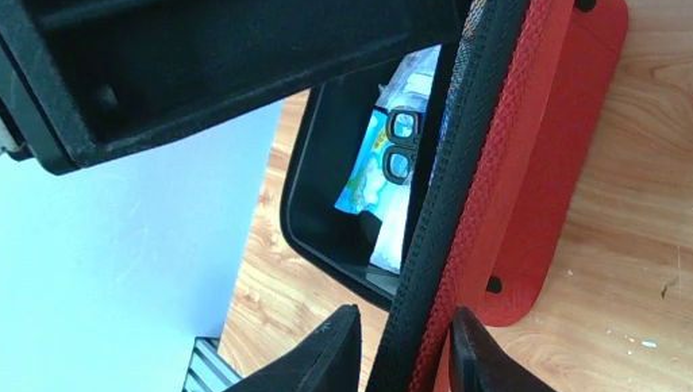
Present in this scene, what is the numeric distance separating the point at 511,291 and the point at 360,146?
8.64 inches

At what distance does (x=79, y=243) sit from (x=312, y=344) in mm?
654

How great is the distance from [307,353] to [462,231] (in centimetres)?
3.8

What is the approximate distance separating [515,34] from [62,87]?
8.2 cm

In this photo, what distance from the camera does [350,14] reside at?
0.125 metres

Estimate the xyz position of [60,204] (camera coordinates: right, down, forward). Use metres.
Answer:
(-0.308, 0.012, 0.681)

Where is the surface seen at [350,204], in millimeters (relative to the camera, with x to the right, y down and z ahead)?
(6, 8, 518)

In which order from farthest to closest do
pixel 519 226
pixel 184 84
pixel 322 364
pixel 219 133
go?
pixel 219 133 > pixel 519 226 > pixel 184 84 > pixel 322 364

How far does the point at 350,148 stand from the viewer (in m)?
0.528

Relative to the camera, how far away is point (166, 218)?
744mm

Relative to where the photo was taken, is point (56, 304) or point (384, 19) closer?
point (384, 19)

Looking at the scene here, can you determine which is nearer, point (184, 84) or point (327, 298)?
point (184, 84)

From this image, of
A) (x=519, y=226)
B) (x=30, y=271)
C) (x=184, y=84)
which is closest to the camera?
(x=184, y=84)

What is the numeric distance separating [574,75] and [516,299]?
0.484 ft

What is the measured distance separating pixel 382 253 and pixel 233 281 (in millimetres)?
396

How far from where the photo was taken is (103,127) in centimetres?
11.8

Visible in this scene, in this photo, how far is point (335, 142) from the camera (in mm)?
520

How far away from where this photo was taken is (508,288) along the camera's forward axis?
0.361 meters

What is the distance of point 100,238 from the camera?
71.0 cm

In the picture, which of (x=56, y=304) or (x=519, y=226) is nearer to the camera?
(x=519, y=226)

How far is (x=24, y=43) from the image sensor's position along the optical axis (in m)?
0.107

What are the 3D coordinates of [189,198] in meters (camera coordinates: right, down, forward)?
(-0.190, 0.004, 0.754)

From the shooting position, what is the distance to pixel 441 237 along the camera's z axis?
0.115 meters
